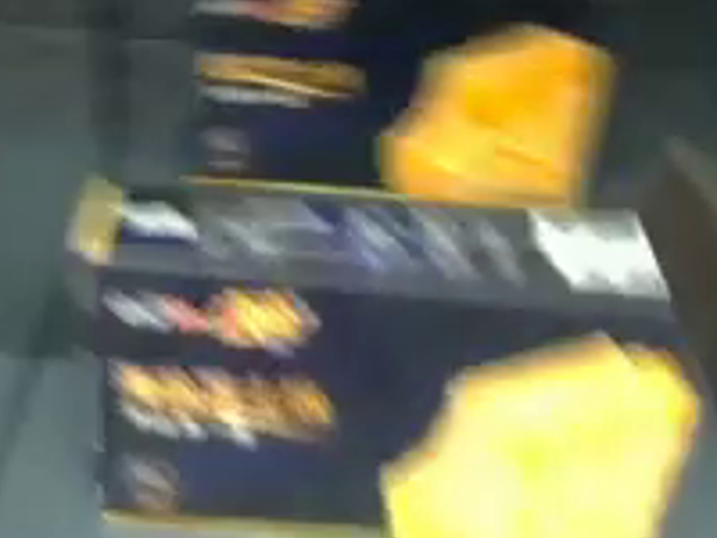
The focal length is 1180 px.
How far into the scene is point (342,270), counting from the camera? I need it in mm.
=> 325 millimeters
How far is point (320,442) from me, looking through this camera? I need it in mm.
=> 359 millimeters
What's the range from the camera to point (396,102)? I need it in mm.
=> 367 millimeters
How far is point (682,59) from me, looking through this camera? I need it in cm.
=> 36.1 centimeters
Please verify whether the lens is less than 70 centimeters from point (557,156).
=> yes
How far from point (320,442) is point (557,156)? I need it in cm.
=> 11.7 centimeters
